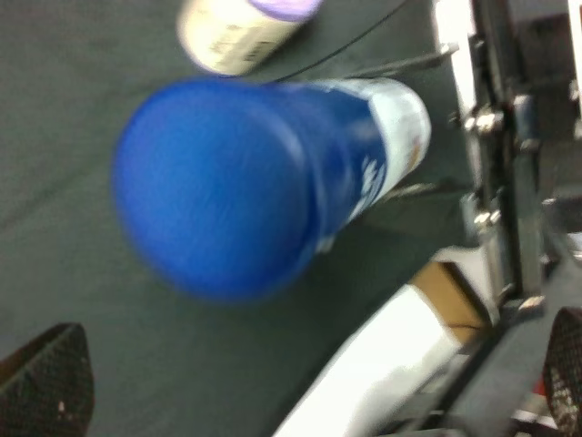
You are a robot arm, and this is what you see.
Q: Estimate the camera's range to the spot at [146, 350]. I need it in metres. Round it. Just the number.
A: 0.39
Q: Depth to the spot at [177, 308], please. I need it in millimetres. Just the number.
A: 397
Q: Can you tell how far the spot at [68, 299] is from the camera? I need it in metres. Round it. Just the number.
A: 0.37
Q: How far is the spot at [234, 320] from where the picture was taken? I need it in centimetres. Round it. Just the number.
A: 41
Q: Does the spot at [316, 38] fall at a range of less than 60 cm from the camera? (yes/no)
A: yes
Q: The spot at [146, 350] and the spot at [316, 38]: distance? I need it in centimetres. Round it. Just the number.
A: 26
